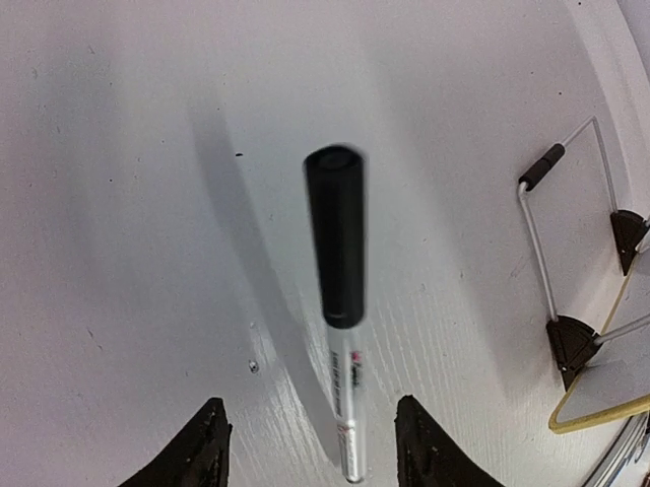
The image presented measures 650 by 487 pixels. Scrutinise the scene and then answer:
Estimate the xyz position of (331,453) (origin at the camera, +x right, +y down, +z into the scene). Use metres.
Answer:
(0.007, 0.098, 0.137)

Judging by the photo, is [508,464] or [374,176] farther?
[508,464]

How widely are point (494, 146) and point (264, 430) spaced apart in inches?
7.45

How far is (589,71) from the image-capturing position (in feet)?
0.83

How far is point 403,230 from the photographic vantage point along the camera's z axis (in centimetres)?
15.2

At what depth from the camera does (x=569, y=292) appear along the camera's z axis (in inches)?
8.21

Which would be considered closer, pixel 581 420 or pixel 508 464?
pixel 581 420

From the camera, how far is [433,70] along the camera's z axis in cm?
16.4

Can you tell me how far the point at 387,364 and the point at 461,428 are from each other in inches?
2.95

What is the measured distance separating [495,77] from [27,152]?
0.25 m

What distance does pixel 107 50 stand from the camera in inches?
4.25

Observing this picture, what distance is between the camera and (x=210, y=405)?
0.277 feet

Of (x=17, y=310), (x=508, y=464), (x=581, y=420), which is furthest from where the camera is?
(x=508, y=464)

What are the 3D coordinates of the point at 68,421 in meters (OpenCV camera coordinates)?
(-0.097, 0.072, 0.098)

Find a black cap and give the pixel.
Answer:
(337, 254)

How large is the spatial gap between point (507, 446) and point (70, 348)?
259 mm

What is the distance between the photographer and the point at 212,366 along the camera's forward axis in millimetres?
121

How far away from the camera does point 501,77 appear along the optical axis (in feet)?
0.61
